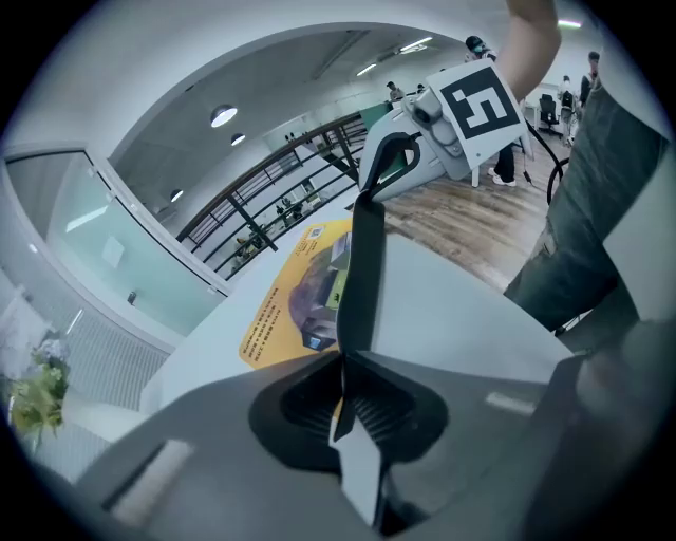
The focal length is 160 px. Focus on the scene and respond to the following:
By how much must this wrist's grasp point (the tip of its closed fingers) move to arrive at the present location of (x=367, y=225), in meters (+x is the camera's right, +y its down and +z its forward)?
(0.025, -0.110, 0.075)

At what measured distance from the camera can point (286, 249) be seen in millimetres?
315

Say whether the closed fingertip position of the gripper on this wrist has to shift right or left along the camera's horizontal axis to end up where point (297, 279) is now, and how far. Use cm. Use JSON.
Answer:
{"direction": "left", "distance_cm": 7.4}

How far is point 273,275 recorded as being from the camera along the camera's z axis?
0.920 feet

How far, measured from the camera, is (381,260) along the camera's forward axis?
19.2cm

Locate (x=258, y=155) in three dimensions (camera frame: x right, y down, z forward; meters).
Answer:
(-2.760, -3.965, 4.318)

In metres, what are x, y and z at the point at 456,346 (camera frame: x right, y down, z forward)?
(0.097, 0.061, 0.108)

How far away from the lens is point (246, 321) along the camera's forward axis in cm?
23.3

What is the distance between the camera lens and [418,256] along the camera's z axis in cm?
17.7

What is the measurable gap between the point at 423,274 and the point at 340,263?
110 mm

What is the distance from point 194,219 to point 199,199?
14.838 ft

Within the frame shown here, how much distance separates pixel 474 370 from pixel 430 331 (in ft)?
0.164

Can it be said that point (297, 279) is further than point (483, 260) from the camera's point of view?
No

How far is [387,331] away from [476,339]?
0.263ft

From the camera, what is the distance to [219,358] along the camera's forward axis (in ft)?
0.683

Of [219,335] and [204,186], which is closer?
[219,335]

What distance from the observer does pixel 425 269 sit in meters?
0.164

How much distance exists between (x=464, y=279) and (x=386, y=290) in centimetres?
8.3

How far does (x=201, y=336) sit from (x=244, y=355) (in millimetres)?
190

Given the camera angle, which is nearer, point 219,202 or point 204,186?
point 219,202

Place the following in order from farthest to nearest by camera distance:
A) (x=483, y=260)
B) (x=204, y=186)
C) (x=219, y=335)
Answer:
(x=204, y=186)
(x=483, y=260)
(x=219, y=335)

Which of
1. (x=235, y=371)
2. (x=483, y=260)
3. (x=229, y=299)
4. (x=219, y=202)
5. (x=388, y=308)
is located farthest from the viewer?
(x=219, y=202)

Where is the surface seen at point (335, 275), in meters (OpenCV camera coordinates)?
(-0.006, 0.004, 0.215)

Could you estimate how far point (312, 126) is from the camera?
463.9 cm

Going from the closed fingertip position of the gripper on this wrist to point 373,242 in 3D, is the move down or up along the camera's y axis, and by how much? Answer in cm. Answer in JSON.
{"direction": "up", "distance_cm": 8.9}

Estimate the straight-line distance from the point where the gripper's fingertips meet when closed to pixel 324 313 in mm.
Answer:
78

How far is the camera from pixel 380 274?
0.181m
